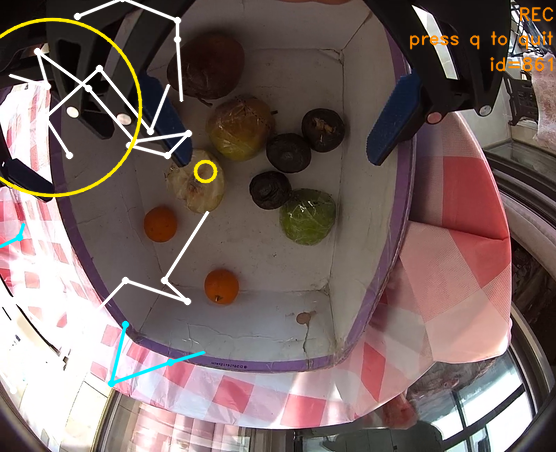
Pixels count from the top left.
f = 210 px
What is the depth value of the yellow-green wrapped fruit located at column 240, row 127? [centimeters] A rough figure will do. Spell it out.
seventeen centimetres

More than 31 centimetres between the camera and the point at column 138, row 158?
no

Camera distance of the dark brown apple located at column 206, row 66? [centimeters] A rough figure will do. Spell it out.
twelve centimetres

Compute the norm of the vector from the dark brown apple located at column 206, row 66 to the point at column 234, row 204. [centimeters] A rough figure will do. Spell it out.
fourteen centimetres

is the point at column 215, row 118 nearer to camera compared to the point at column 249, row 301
yes

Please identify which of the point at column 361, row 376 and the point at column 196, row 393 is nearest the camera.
the point at column 361, row 376

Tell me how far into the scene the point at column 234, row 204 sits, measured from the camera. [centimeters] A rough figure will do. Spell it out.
twenty-three centimetres

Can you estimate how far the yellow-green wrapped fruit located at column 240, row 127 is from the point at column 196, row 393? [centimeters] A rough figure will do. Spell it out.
thirty-eight centimetres

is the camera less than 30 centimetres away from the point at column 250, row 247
yes

